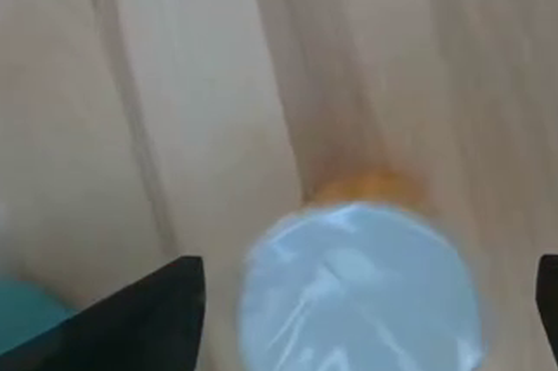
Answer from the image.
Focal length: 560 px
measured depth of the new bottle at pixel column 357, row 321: 10 centimeters
